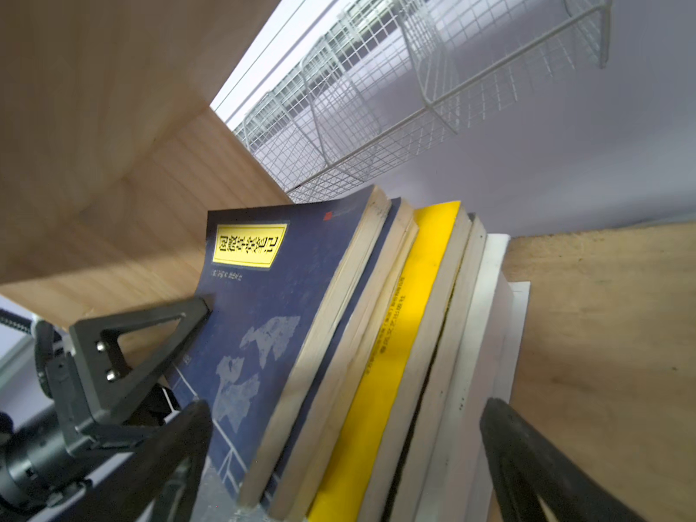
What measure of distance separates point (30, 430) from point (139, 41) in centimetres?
23.4

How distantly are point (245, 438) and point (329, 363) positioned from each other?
0.049 meters

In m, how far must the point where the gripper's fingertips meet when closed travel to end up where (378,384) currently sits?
0.062

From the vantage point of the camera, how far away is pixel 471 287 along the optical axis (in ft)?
0.642

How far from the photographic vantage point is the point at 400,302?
0.558 ft

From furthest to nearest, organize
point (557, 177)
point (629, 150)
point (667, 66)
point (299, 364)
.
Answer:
point (557, 177)
point (629, 150)
point (667, 66)
point (299, 364)

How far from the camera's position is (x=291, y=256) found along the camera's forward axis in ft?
0.598

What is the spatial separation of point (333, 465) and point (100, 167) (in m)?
0.218

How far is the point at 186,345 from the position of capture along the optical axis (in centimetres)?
21.8

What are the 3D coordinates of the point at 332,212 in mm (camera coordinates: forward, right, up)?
(176, -9, 27)

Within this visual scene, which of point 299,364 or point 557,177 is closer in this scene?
point 299,364

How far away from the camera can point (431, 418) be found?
0.538 ft

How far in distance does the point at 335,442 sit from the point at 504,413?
0.094m

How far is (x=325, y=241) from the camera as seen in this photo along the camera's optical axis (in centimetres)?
16.8

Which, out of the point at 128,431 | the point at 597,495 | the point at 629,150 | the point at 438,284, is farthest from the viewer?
the point at 629,150

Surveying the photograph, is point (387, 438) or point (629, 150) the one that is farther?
point (629, 150)

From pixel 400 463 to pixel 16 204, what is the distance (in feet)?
0.729

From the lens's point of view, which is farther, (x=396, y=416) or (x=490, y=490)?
(x=490, y=490)

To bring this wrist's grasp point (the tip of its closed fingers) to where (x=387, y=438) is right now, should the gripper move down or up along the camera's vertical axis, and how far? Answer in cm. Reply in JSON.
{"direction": "down", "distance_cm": 3.1}

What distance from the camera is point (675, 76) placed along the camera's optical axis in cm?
29.2

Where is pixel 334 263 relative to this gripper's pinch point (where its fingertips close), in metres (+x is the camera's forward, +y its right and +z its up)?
(0.060, -0.005, 0.046)

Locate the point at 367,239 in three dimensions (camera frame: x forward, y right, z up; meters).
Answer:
(0.164, 0.011, 0.011)

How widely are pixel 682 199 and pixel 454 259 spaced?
1.281ft

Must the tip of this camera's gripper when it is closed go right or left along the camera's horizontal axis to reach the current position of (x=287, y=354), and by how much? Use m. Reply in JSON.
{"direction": "left", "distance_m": 0.028}

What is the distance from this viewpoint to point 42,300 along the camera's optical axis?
0.205 metres

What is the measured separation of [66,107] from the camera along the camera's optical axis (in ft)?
0.355

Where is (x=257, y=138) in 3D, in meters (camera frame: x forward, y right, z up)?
(0.476, -0.150, 0.190)
